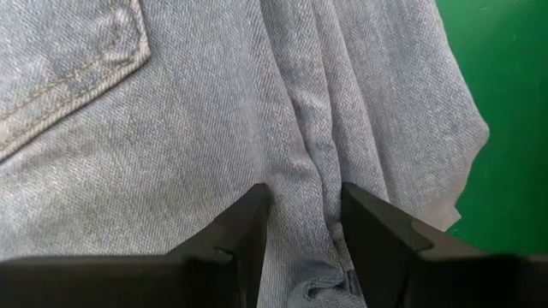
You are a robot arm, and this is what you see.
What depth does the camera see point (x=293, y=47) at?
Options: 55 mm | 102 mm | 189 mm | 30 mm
102 mm
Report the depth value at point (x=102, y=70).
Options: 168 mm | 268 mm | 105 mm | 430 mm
105 mm
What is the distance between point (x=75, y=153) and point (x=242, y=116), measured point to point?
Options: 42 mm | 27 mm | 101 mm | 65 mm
65 mm
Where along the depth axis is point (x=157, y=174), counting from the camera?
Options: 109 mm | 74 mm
109 mm
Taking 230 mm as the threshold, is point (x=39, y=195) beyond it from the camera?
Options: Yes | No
No
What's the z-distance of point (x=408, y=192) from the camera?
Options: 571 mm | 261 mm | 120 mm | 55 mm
120 mm
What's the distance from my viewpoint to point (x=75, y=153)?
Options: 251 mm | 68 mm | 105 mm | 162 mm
105 mm
